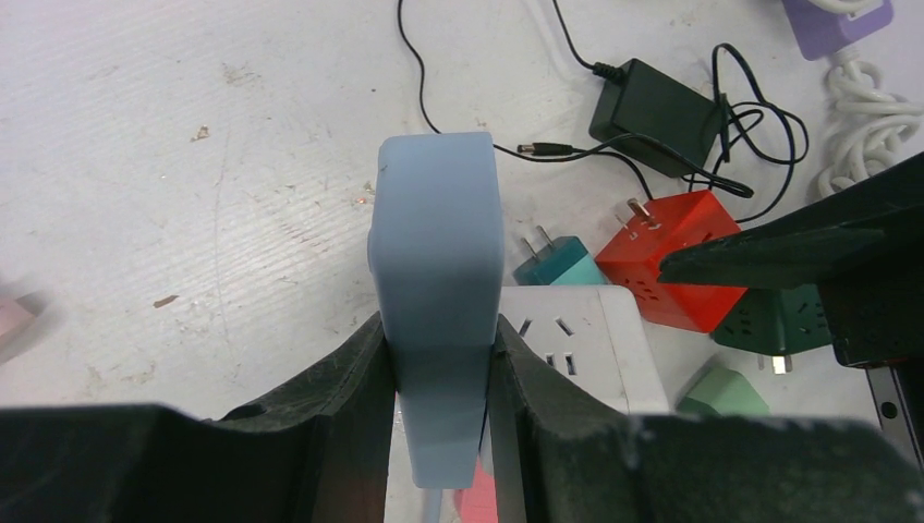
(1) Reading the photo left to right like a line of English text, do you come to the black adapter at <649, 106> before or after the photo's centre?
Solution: after
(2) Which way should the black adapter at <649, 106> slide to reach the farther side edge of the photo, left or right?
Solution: left
